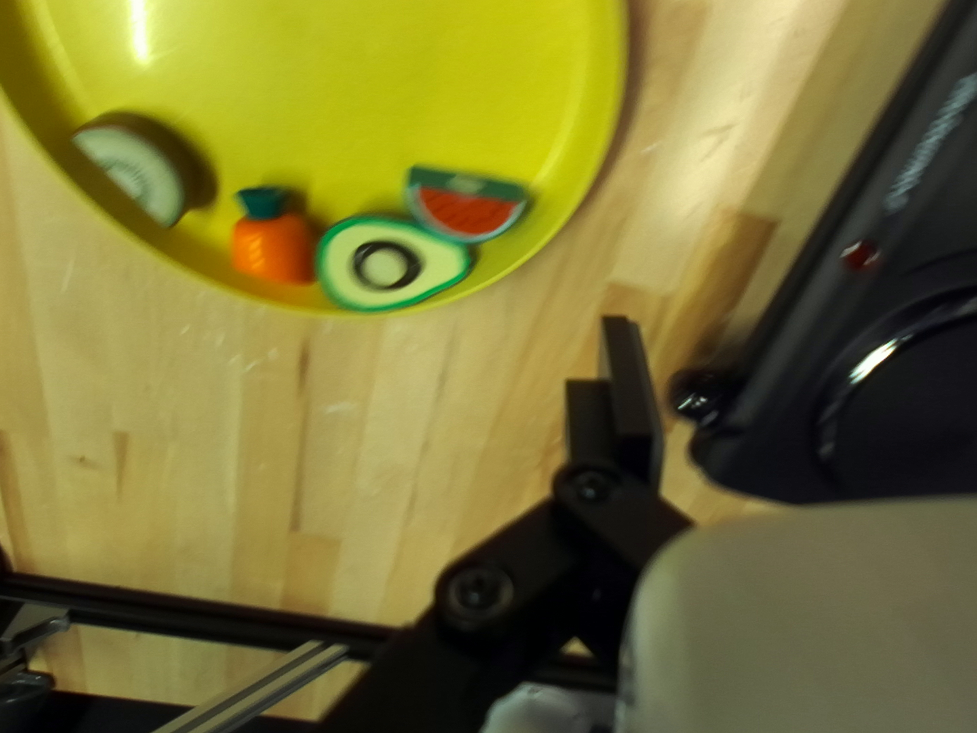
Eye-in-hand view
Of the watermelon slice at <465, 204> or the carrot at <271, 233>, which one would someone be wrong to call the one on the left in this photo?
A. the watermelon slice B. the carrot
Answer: A.
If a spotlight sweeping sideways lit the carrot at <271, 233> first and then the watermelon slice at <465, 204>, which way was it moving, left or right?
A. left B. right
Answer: B.
